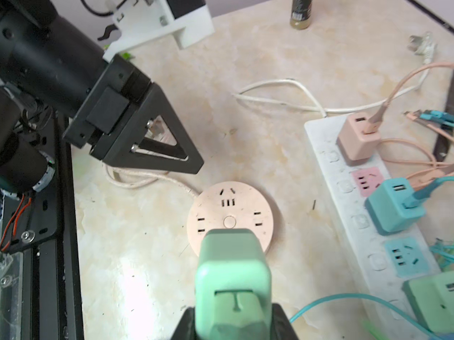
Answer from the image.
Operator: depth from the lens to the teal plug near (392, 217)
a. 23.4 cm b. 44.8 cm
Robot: a.
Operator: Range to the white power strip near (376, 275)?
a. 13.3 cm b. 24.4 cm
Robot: b.
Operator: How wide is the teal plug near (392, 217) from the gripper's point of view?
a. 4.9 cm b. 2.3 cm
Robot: a.
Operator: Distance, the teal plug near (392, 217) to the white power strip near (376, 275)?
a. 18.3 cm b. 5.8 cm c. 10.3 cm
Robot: b.
